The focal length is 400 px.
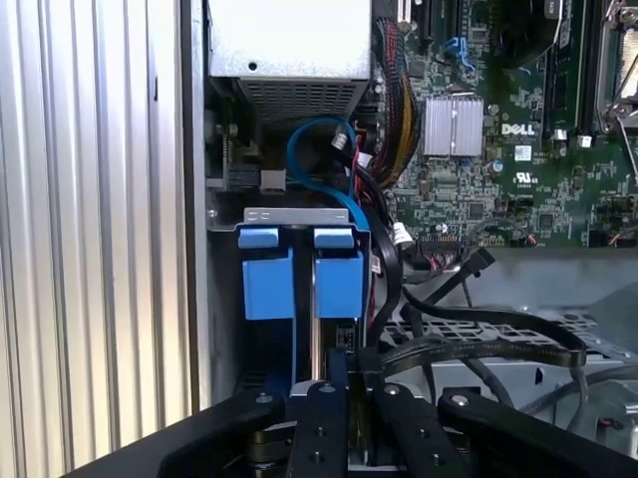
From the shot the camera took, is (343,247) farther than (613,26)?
No

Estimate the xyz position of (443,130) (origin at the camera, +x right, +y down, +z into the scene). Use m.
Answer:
(0.092, -0.084, 0.293)

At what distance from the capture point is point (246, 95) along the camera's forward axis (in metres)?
0.171

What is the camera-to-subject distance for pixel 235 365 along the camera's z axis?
0.777 ft

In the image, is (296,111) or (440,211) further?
(440,211)

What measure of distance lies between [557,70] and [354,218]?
0.209 m

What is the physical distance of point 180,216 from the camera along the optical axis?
31.4 cm

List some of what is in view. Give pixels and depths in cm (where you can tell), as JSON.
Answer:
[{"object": "disk", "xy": [340, 274], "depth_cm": 17.0}, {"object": "thin blue cable", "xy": [319, 163]}, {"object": "silver box", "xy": [289, 41], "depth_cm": 14.9}, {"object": "green motherboard", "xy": [498, 129], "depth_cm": 30.2}]

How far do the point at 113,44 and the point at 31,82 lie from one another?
0.068m

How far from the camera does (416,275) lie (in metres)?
0.309

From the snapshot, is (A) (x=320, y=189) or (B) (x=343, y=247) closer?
(B) (x=343, y=247)

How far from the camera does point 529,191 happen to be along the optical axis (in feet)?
1.013

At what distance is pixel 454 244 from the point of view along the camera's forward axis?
12.06 inches

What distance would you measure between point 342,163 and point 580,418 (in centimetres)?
19.1

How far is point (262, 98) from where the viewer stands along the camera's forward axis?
176 millimetres

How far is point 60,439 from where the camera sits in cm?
32.5

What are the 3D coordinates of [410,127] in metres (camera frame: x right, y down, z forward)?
(0.052, -0.066, 0.225)

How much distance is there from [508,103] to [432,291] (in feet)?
0.513
